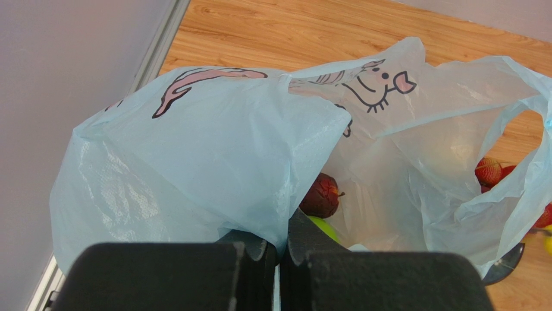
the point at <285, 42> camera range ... 51.9 cm.
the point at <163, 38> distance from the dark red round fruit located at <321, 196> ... 38.9 cm.
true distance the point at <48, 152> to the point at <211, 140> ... 34.3 cm.
